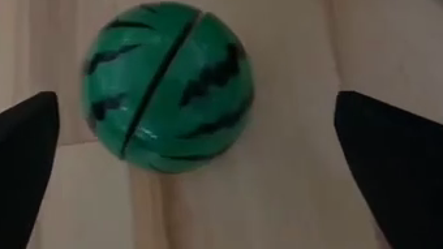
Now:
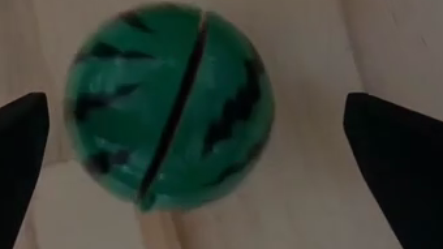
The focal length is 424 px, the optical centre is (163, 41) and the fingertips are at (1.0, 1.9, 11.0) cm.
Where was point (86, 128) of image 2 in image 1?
[92, 80]
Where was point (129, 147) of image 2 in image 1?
[122, 96]
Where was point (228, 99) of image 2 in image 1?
[206, 67]
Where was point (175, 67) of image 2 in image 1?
[168, 38]
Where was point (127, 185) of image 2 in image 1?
[115, 137]
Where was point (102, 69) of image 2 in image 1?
[113, 37]
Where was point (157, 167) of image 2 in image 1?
[139, 117]
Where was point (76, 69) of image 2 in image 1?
[94, 41]
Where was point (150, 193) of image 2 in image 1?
[132, 141]
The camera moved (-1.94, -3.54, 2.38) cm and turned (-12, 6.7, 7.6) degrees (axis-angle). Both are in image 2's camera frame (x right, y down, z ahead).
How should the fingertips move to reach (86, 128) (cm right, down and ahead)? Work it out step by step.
In image 1: (92, 80)
Lens distortion: small
With the camera's turn undone = (92, 80) rotated by (12, -6.7, -7.6) degrees = (40, 4)
Disparity in y = 4 - 128 = -124 px
Pixels from centre = 4 - 41 = -37 px
Depth = (focal length · move down - pixels from centre · move ahead) / disparity = (424 · (-3.54) - (-37) · 2.38) / (-124) = (-1500.96 - (-88.06)) / (-124) = -1412.9 / (-124) = 11.4 cm
Right of the camera = (x - centre x) · depth / focal length = (86 - 163) · 11.4 / 424 = -2.1 cm
Down from the camera = (y - centre y) · depth / focal length = (128 - 41) · 11.4 / 424 = 2.3 cm
Offset = (right, down, depth) - fingertips = (-2.1, 2.3, 11.4) - (1.0, 1.9, 11.0) = (-3.1, 0.4, 0.4) cm
If I closed now, would that point be between the fingertips? maybe
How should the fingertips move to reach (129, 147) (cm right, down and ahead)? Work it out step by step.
In image 1: (122, 96)
Lens distortion: small
With the camera's turn undone = (122, 96) rotated by (12, -6.7, -7.6) degrees = (73, 15)
Disparity in y = 15 - 147 = -132 px
Pixels from centre = 15 - 41 = -26 px
Depth = (focal length · move down - pixels from centre · move ahead) / disparity = (424 · (-3.54) - (-26) · 2.38) / (-132) = (-1500.96 - (-61.88)) / (-132) = -1439.08 / (-132) = 10.9 cm
Right of the camera = (x - centre x) · depth / focal length = (129 - 163) · 10.9 / 424 = -0.9 cm
Down from the camera = (y - centre y) · depth / focal length = (147 - 41) · 10.9 / 424 = 2.7 cm
Offset = (right, down, depth) - fingertips = (-0.9, 2.7, 10.9) - (1.0, 1.9, 11.0) = (-1.9, 0.8, -0.1) cm
If I closed now, would that point be between the fingertips? yes
